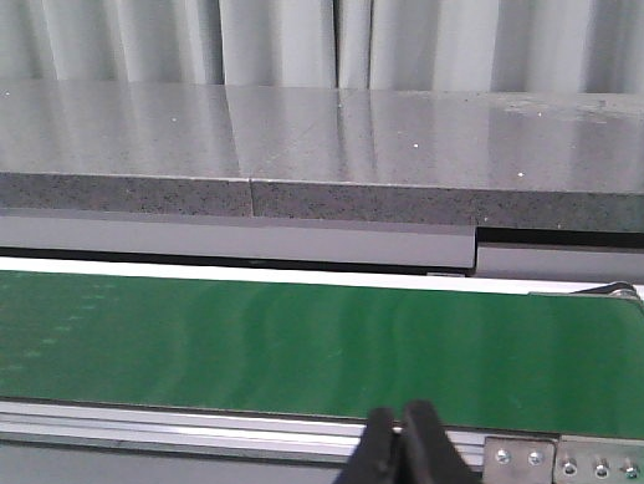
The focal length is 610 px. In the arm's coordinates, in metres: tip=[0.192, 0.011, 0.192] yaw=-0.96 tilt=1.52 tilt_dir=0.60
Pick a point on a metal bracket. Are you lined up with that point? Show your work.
Metal bracket: pixel (517, 465)
Spot straight below the gripper: below the picture
Gap right in the picture ≈ 0.061 m
Gap up in the picture ≈ 0.148 m
Picture right, in the arm's axes = (cos(yaw), sin(yaw)) = (cos(-0.96), sin(-0.96)) = (0.574, -0.819)
Picture up, in the arm's axes = (-sin(yaw), cos(yaw)) = (0.819, 0.574)
Move = gap right × picture right + gap up × picture up = 0.061 × (0.574, -0.819) + 0.148 × (0.819, 0.574) = (0.156, 0.035) m
Goal = tip + move = (0.192, 0.011) + (0.156, 0.035) = (0.348, 0.046) m
Distance to move = √(0.156² + 0.035²) = 0.160 m
Lined up (within 0.02 m)? 0.160 ≥ 0.02, so no
